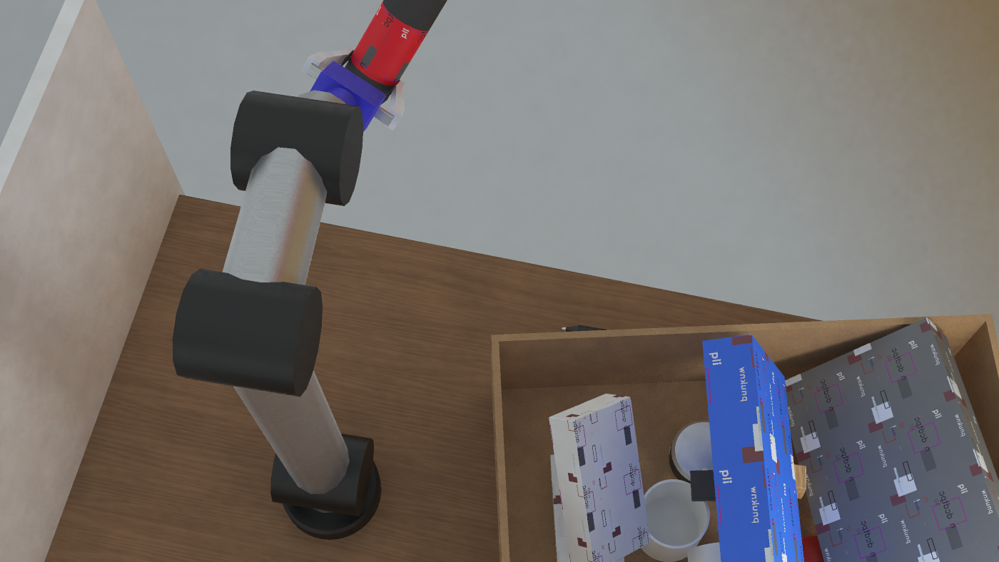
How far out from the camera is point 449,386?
1666 mm

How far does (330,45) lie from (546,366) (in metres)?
1.387

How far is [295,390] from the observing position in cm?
105.7

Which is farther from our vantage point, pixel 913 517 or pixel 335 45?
pixel 335 45

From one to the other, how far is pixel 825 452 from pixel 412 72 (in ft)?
4.914

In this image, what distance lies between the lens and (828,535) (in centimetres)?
146.3

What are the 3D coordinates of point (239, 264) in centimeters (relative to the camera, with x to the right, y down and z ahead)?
(-22.1, -1.4, 108.1)

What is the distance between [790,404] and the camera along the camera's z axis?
1.570m

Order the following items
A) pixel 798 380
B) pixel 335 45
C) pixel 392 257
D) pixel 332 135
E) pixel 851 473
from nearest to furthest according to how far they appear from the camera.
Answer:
pixel 332 135 < pixel 851 473 < pixel 798 380 < pixel 392 257 < pixel 335 45

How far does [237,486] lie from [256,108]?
62.3cm

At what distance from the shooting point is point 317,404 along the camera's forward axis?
124.1cm

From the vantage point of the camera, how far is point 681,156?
8.680 ft

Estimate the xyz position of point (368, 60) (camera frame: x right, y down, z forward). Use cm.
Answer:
(-14.5, -24.4, 141.4)

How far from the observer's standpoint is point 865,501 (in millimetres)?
1453

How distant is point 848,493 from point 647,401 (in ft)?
0.964

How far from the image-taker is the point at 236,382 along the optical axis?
1059 millimetres

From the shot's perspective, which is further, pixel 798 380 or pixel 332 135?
pixel 798 380
